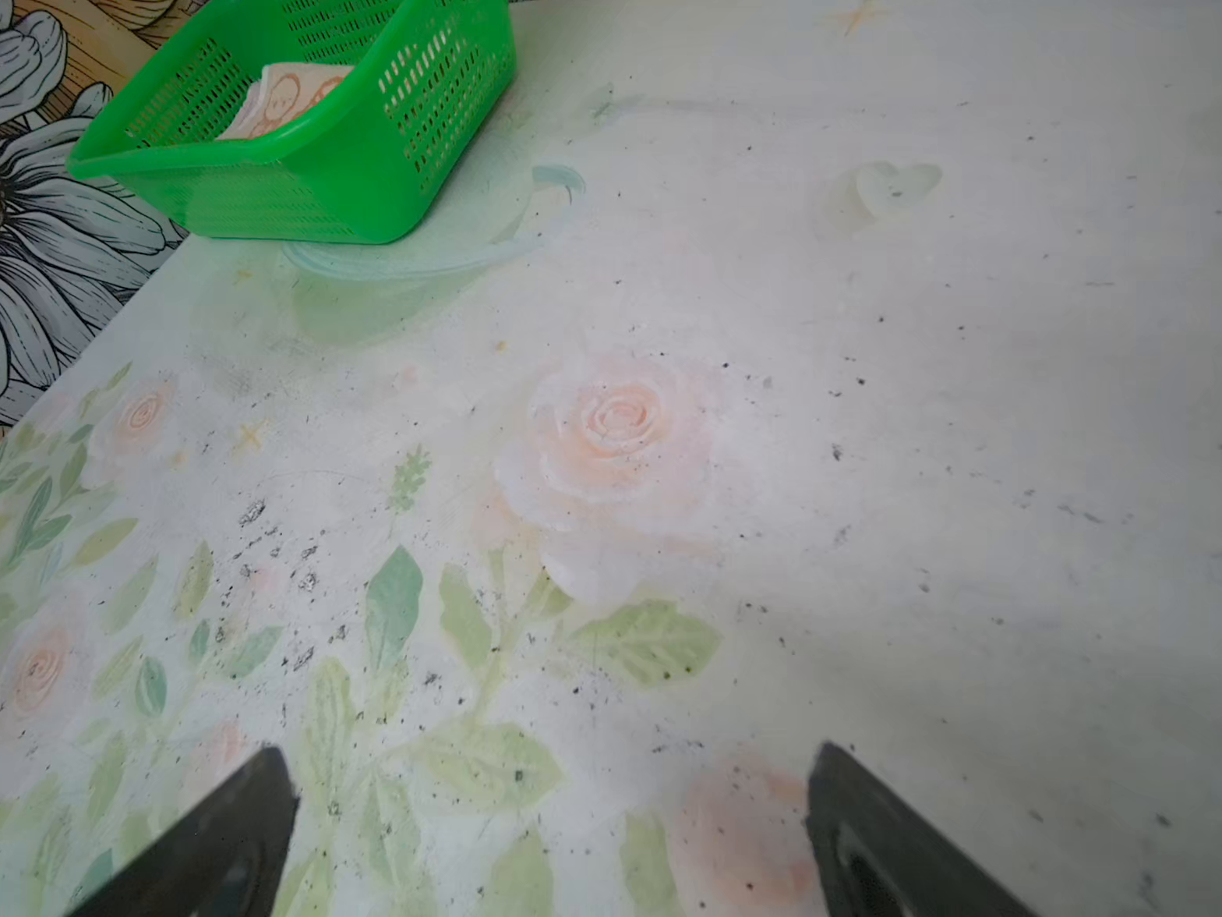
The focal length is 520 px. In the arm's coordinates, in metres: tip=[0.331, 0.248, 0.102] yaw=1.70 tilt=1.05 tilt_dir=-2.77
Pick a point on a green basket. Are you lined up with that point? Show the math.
Green basket: at (341, 178)
Where the gripper would land if it went straight down: (652, 788)
Error right in the image: about -0.142 m
Error up in the image: about 0.299 m
Image right, in the arm's axes = (cos(yaw), sin(yaw)) = (cos(1.70), sin(1.70)) = (-0.129, 0.992)
Image up, in the arm's axes = (-sin(yaw), cos(yaw)) = (-0.992, -0.129)
Move = error right * image right + error up * image up = -0.142 * (-0.129, 0.992) + 0.299 * (-0.992, -0.129) = (-0.278, -0.179) m
Goal = tip + move = (0.331, 0.248) + (-0.278, -0.179) = (0.053, 0.069) m
Distance to move = sqrt((-0.278)^2 + (-0.179)^2) = 0.331 m
Lined up (within 0.02 m)? 0.331 >= 0.02, so no
